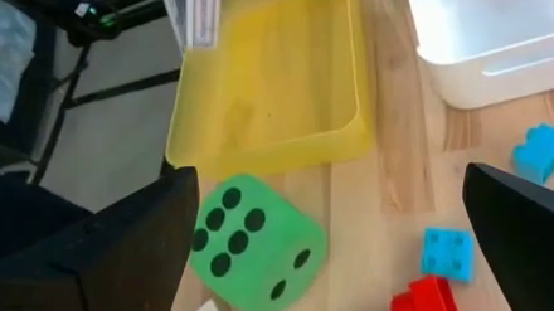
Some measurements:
[request] Suppose a pointer is wrongly resting on the blue block at (448, 252) instead of the green die at (258, 257). To fix it, should it slide right or left in the picture?
[reply] left
[request] To hide the part of the white plastic tub at (504, 59), which half of the photo should you cover, the left or right?
[reply] right
[request] To bring the green die at (258, 257) toward the blue block at (448, 252), should the gripper drag it leftward in the image?
[reply] no
